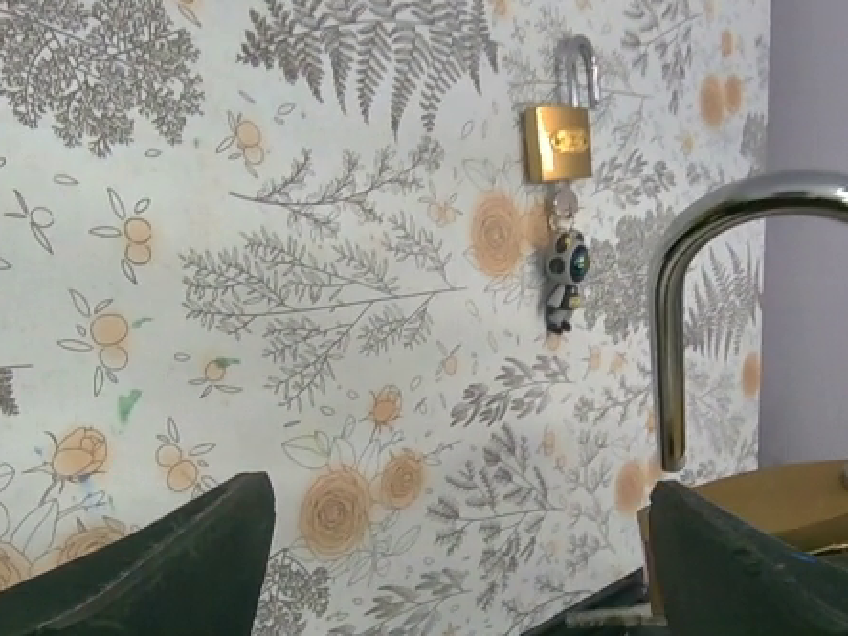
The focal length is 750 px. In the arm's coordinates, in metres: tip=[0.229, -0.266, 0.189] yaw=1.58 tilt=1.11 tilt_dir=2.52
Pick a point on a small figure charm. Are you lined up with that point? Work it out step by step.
Small figure charm: at (567, 263)
Spot straight below the gripper: (88, 434)
Offset right in the picture: about 0.250 m
Offset up in the picture: about 0.078 m
Picture right, in the arm's axes = (cos(yaw), sin(yaw)) = (cos(1.58), sin(1.58)) = (-0.009, 1.000)
Picture up, in the arm's axes = (-sin(yaw), cos(yaw)) = (-1.000, -0.009)
Move = offset right * picture right + offset up * picture up = 0.250 * (-0.009, 1.000) + 0.078 * (-1.000, -0.009) = (-0.080, 0.249) m
Target = tip + move = (0.229, -0.266) + (-0.080, 0.249) = (0.149, -0.017) m
Distance to move = sqrt((-0.080)^2 + 0.249^2) = 0.262 m
Lined up (within 0.02 m)? 0.262 >= 0.02, so no
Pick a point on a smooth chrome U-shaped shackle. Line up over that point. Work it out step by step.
Smooth chrome U-shaped shackle: at (845, 198)
Spot straight below the gripper: (88, 434)
Offset right in the picture: about 0.011 m
Offset up in the picture: about 0.051 m
Picture right, in the arm's axes = (cos(yaw), sin(yaw)) = (cos(1.58), sin(1.58)) = (-0.009, 1.000)
Picture up, in the arm's axes = (-sin(yaw), cos(yaw)) = (-1.000, -0.009)
Move = offset right * picture right + offset up * picture up = 0.011 * (-0.009, 1.000) + 0.051 * (-1.000, -0.009) = (-0.051, 0.011) m
Target = tip + move = (0.229, -0.266) + (-0.051, 0.011) = (0.178, -0.255) m
Distance to move = sqrt((-0.051)^2 + 0.011^2) = 0.052 m
Lined up before the move (within 0.02 m)? 0.052 >= 0.02, so no
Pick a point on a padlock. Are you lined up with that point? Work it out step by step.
Padlock: at (554, 131)
Spot straight below the gripper: (88, 434)
Offset right in the picture: about 0.242 m
Offset up in the picture: about 0.151 m
Picture right, in the arm's axes = (cos(yaw), sin(yaw)) = (cos(1.58), sin(1.58)) = (-0.009, 1.000)
Picture up, in the arm's axes = (-sin(yaw), cos(yaw)) = (-1.000, -0.009)
Move = offset right * picture right + offset up * picture up = 0.242 * (-0.009, 1.000) + 0.151 * (-1.000, -0.009) = (-0.153, 0.241) m
Target = tip + move = (0.229, -0.266) + (-0.153, 0.241) = (0.076, -0.025) m
Distance to move = sqrt((-0.153)^2 + 0.241^2) = 0.285 m
Lined up (within 0.02 m)? 0.285 >= 0.02, so no
